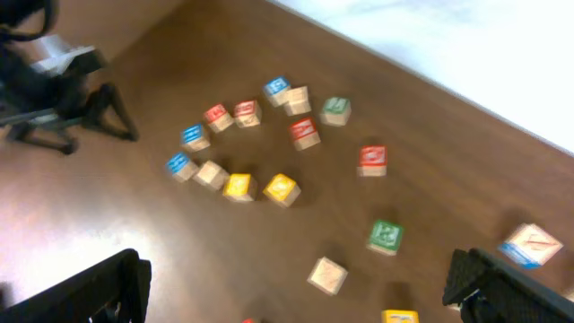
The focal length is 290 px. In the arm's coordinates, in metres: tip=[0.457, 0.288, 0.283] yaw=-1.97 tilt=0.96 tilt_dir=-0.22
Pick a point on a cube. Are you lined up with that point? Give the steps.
Cube: at (303, 129)
Where the gripper would land if it went straight down: (347, 306)
Gap right in the picture ~ -0.040 m
Gap up in the picture ~ 0.238 m
Picture right, in the arm's axes = (cos(yaw), sin(yaw)) = (cos(-1.97), sin(-1.97)) = (-0.389, -0.921)
Picture up, in the arm's axes = (-sin(yaw), cos(yaw)) = (0.921, -0.389)
Move = gap right * picture right + gap up * picture up = -0.040 * (-0.389, -0.921) + 0.238 * (0.921, -0.389) = (0.235, -0.056) m
New position = tip + move = (0.457, 0.288) + (0.235, -0.056) = (0.692, 0.232) m
Distance to move = sqrt(0.235**2 + (-0.056)**2) = 0.242 m
Lined up (within 0.02 m)? 0.242 >= 0.02, so no
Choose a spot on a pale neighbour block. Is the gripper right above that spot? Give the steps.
Pale neighbour block: at (220, 120)
Where the gripper would land if it went straight down: (347, 306)
Gap right in the picture ~ -0.186 m
Gap up in the picture ~ 0.288 m
Picture right, in the arm's axes = (cos(yaw), sin(yaw)) = (cos(-1.97), sin(-1.97)) = (-0.389, -0.921)
Picture up, in the arm's axes = (-sin(yaw), cos(yaw)) = (0.921, -0.389)
Move = gap right * picture right + gap up * picture up = -0.186 * (-0.389, -0.921) + 0.288 * (0.921, -0.389) = (0.338, 0.059) m
New position = tip + move = (0.457, 0.288) + (0.338, 0.059) = (0.795, 0.347) m
Distance to move = sqrt(0.338**2 + 0.059**2) = 0.343 m
Lined up (within 0.02 m)? 0.343 >= 0.02, so no
